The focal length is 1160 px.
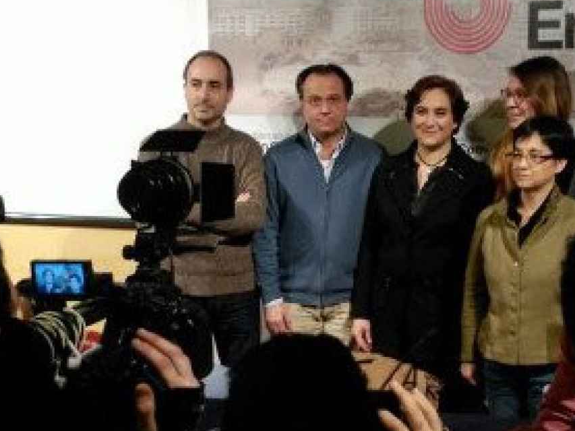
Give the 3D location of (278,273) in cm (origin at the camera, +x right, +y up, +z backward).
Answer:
(-3, -20, -390)

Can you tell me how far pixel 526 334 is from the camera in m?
3.16

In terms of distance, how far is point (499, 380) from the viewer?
129 inches

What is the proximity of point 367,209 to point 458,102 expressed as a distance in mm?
443

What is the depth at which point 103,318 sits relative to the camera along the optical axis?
6.42 ft

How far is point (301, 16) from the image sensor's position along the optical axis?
4.28m

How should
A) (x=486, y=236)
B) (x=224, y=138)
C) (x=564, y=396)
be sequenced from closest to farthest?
1. (x=564, y=396)
2. (x=486, y=236)
3. (x=224, y=138)

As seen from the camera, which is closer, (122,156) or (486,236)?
(486,236)

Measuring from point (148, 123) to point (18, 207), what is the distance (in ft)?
2.22

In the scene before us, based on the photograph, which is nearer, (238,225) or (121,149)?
(238,225)

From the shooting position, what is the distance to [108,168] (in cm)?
460

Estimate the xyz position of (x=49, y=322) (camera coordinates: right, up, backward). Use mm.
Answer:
(-363, -163, -1791)

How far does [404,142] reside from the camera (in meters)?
4.18

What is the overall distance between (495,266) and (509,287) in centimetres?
8

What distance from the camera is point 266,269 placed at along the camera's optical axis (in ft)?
12.7

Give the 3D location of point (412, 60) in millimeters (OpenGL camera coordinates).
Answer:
(445, 551, -4141)

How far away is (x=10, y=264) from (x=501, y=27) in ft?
7.18

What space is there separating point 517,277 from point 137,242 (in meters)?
1.30

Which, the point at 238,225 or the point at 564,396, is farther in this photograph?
the point at 238,225

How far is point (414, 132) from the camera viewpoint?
3.80 metres

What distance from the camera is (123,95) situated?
14.9 ft

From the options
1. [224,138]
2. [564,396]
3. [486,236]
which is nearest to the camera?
[564,396]

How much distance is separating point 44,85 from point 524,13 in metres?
1.91
